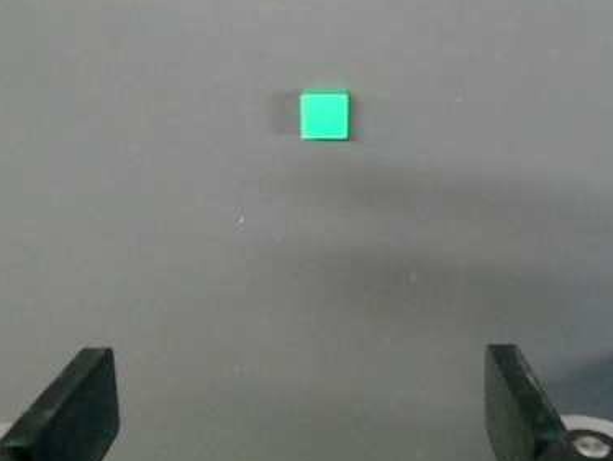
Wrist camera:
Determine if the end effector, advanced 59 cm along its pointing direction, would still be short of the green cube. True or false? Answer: false
